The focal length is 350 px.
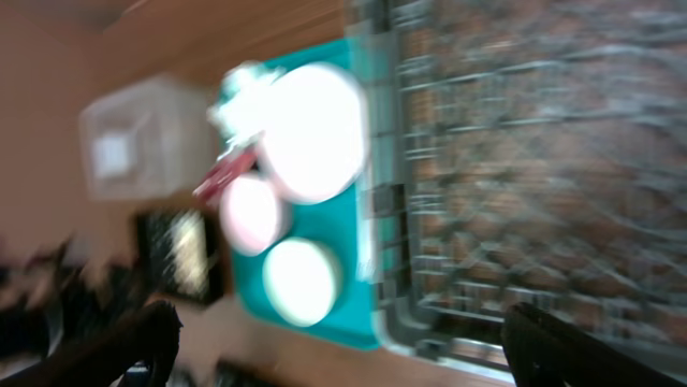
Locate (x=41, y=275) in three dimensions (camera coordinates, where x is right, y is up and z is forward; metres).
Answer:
(-0.332, -0.093, 0.384)

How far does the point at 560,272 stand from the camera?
331mm

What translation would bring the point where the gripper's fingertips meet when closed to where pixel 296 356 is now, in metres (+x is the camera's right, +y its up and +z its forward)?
(-0.072, -0.236, 0.478)

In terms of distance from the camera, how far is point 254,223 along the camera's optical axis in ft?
1.72

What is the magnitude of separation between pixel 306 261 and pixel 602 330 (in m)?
0.34

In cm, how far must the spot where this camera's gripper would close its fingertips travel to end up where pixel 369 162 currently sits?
25.7

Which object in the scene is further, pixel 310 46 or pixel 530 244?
pixel 310 46

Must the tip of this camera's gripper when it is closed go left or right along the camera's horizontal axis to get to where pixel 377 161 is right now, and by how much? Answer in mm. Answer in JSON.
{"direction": "right", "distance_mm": 37}

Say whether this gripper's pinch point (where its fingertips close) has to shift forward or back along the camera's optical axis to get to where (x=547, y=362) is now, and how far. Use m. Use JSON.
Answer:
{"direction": "back", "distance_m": 0.018}

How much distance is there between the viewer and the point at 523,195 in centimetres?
34.6

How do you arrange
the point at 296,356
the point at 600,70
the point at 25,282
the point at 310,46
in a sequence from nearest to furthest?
1. the point at 600,70
2. the point at 25,282
3. the point at 310,46
4. the point at 296,356

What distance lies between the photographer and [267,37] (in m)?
0.53

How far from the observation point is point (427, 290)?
409 mm

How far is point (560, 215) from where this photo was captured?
0.33 meters

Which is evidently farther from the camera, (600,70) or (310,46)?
(310,46)

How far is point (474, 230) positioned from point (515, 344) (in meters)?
0.30

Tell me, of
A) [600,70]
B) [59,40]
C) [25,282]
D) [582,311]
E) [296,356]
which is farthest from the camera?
[59,40]

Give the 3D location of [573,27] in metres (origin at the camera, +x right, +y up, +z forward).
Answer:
(0.206, 0.145, 0.305)

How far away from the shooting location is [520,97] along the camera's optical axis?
335 mm

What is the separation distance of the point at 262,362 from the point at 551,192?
0.55 metres

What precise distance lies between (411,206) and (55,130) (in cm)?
85.5

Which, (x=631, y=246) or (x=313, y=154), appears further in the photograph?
(x=313, y=154)

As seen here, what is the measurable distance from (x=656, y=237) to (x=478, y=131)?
0.17 m

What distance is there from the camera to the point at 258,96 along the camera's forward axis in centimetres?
51.6

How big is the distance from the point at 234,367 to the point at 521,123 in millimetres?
650

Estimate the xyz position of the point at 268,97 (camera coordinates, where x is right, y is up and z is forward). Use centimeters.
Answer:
(-10.4, 13.7, 50.7)

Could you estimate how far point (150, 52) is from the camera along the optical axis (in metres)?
0.71
